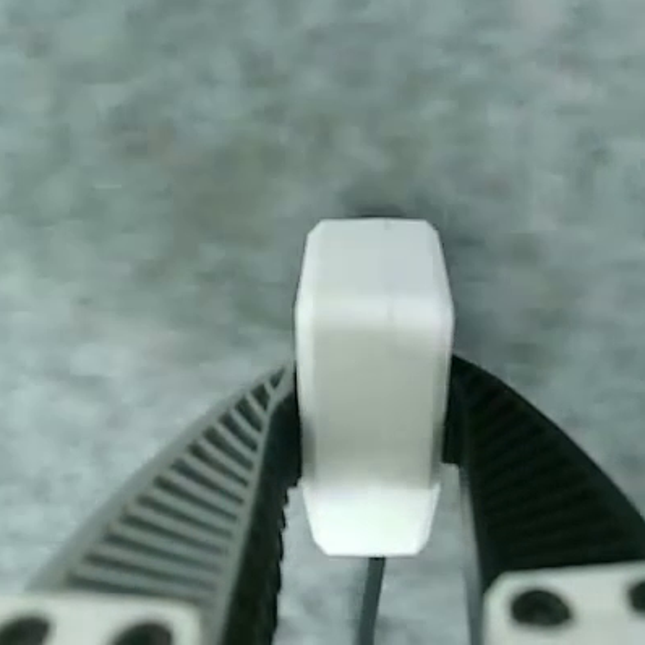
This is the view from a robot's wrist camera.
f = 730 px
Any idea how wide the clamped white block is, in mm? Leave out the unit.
22
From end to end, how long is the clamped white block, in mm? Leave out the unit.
57
